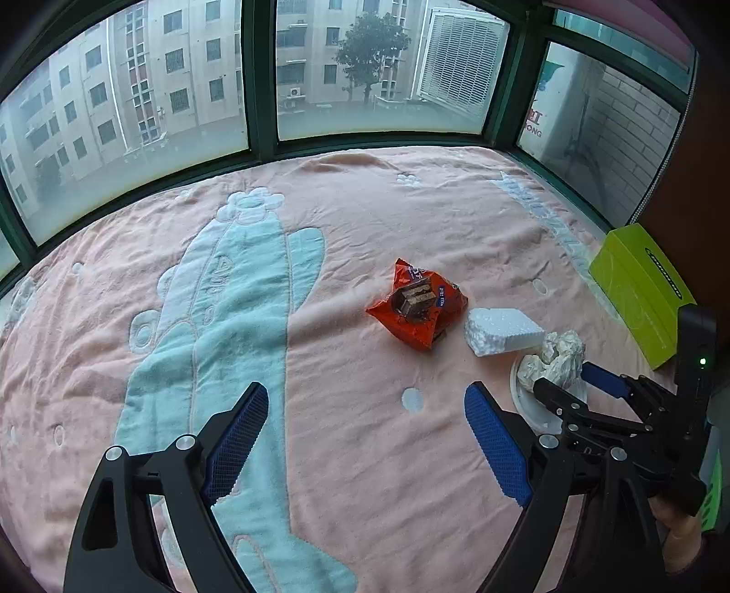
**Question:** So which is further, the surface at 144,450 or the surface at 595,397?
**Answer:** the surface at 595,397

**Question:** Which one is deeper in the image, the surface at 323,428 or the surface at 318,166?
**Answer:** the surface at 318,166

**Question:** What's the distance to the surface at 390,95 from the camera position?
**Answer:** 47.2 cm

**Question:** Camera distance of the surface at 365,131?
**Answer:** 52.5 cm

**Question:** i need the depth for the surface at 445,527
**Answer:** 15.8 cm

